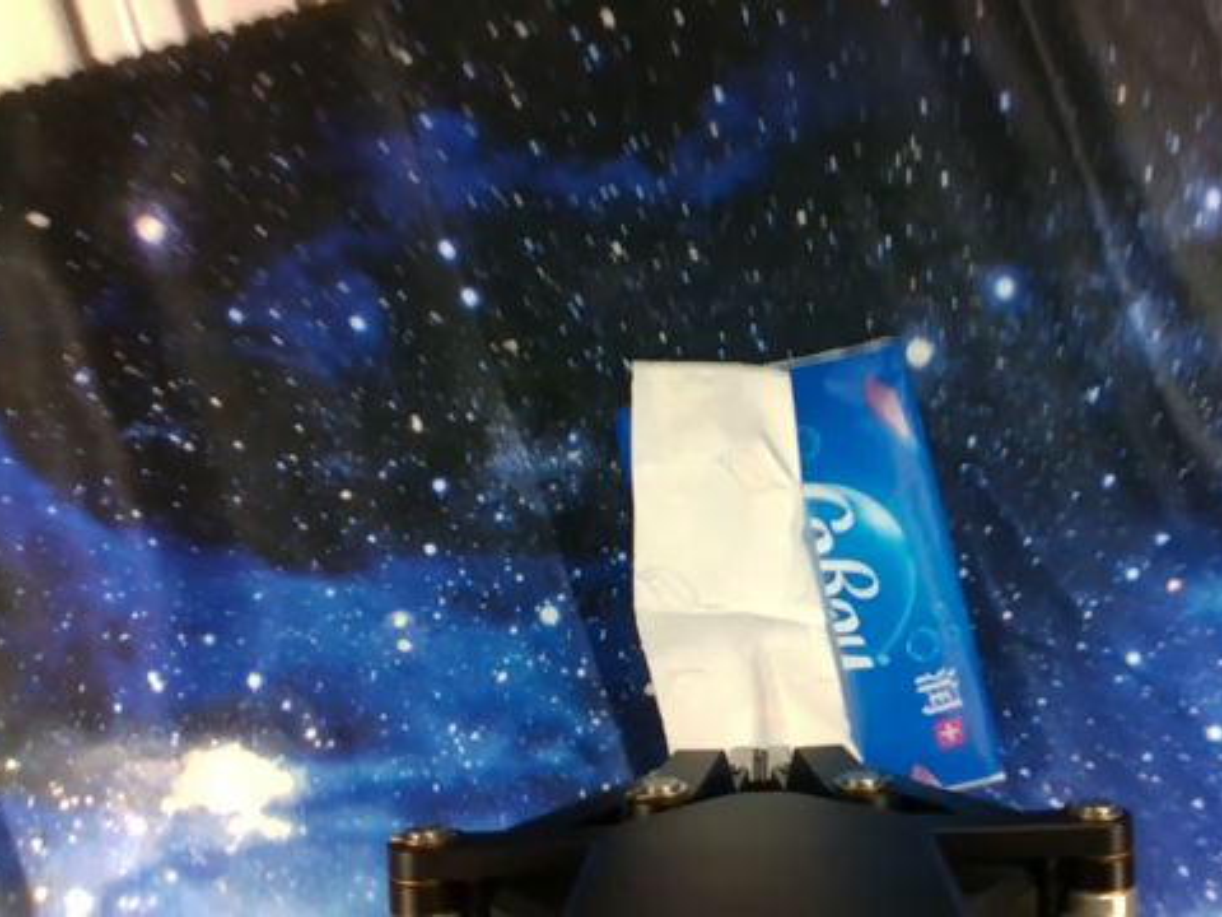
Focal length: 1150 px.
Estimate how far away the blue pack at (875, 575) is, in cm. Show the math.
Physical span ≈ 4.2 cm
Edge pixels: (823, 587), (952, 558)
Span in pixels = √((952 − 823)² + (587 − 558)²) = 132 px
Depth = focal length × physical span ÷ span in pixels = 1150 × 4.2 ÷ 132 = 36.6 cm
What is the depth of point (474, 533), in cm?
39.9
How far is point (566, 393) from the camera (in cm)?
40.0
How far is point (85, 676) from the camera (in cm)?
39.5
